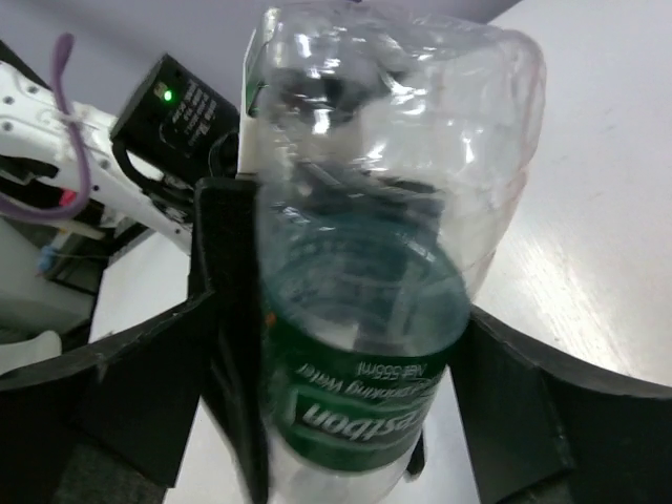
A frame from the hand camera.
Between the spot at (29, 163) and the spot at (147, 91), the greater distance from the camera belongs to the spot at (29, 163).
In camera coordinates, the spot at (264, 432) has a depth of 15 centimeters.
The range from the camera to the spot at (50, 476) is 7 centimeters.
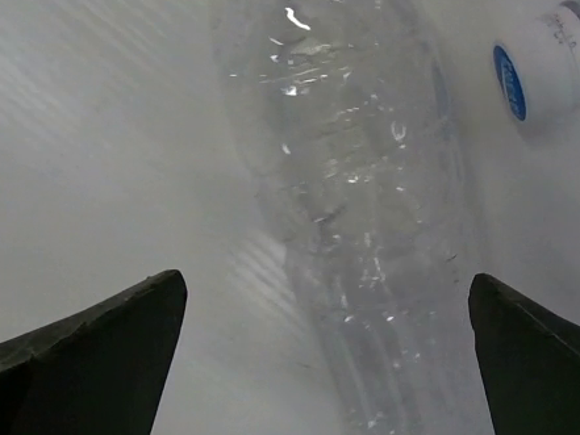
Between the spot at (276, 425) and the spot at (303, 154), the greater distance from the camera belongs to the spot at (276, 425).
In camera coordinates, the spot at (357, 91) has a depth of 18 centimeters.
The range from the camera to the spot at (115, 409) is 11 centimeters.
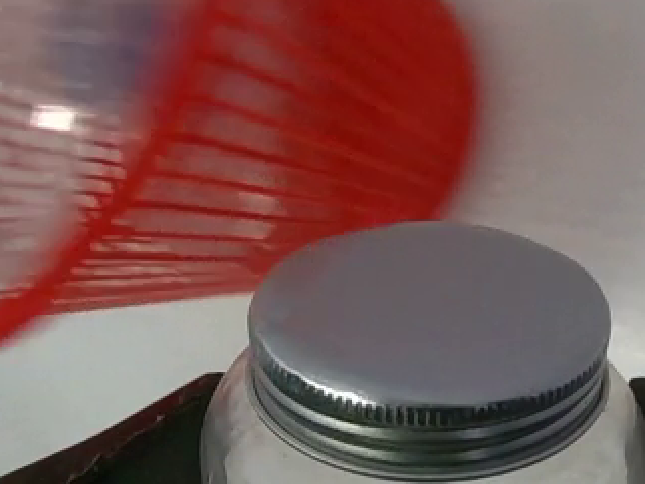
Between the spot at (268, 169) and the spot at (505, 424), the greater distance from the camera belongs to the spot at (268, 169).
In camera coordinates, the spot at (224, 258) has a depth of 26 centimeters.
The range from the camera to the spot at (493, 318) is 12 centimeters.
